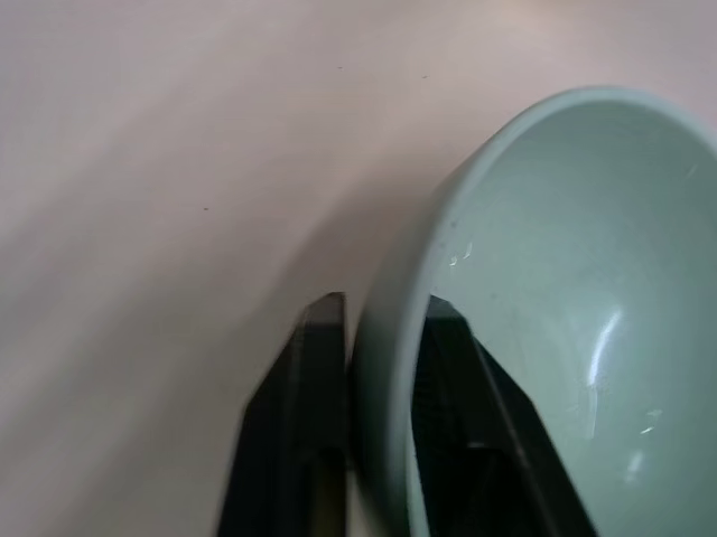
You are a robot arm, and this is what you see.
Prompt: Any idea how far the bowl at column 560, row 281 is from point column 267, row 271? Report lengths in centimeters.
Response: It's about 8.6 cm.

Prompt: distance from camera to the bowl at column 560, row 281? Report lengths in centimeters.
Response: Around 13.1 cm.

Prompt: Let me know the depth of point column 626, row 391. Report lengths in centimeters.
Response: Close to 13.8 cm.

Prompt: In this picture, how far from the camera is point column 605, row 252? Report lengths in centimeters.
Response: Maybe 13.1 cm.

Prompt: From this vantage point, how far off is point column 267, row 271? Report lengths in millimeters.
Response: About 126 mm from the camera.

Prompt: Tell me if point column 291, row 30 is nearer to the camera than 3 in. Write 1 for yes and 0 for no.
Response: 0

